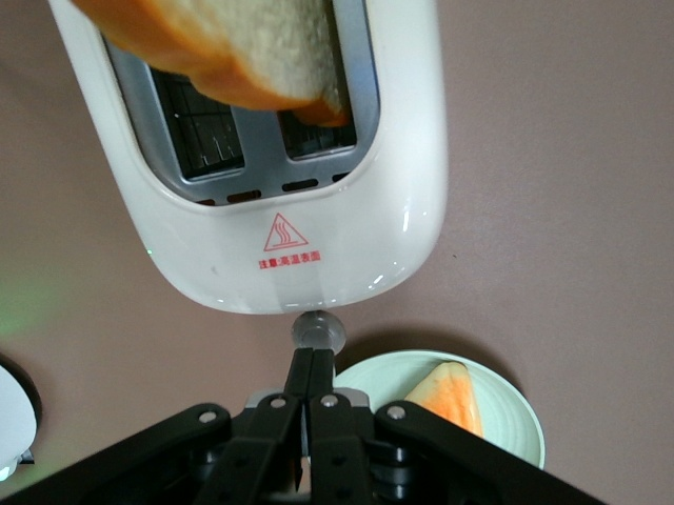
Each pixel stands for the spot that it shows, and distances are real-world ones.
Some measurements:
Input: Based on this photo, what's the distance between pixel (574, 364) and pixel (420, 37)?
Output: About 0.299 meters.
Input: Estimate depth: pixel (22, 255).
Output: About 0.370 meters.
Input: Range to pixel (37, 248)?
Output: About 0.366 meters.
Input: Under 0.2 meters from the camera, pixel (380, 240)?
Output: Yes.
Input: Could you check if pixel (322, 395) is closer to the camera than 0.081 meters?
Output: No.
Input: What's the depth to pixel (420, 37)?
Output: About 0.129 meters.
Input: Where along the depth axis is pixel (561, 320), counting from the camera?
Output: About 0.315 meters.
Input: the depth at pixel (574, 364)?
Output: About 0.324 meters.
